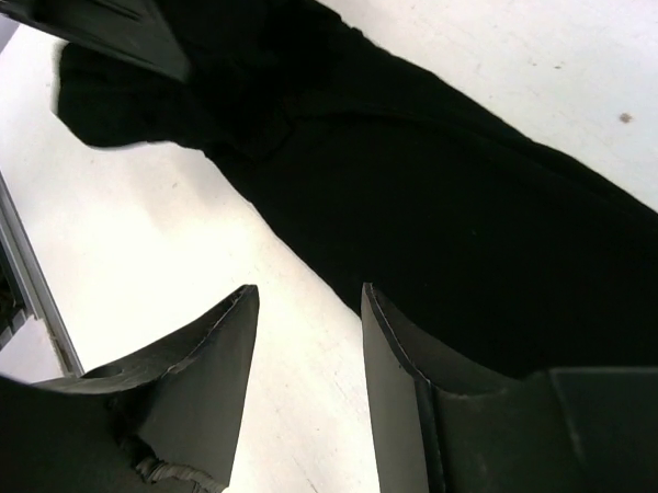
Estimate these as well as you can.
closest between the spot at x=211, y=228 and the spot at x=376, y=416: spot at x=376, y=416
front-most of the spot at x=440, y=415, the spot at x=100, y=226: spot at x=440, y=415
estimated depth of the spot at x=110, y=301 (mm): 442
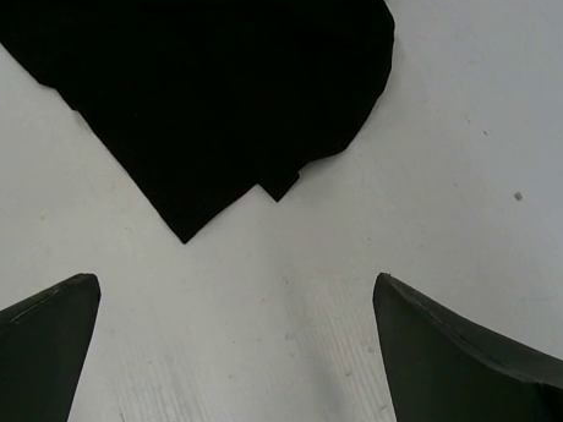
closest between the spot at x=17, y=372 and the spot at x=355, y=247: spot at x=17, y=372
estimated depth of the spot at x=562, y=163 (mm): 369
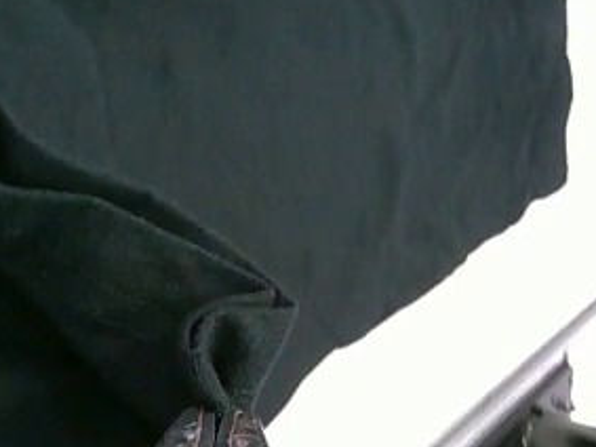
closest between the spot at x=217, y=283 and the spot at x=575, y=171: spot at x=217, y=283
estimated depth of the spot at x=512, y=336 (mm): 592
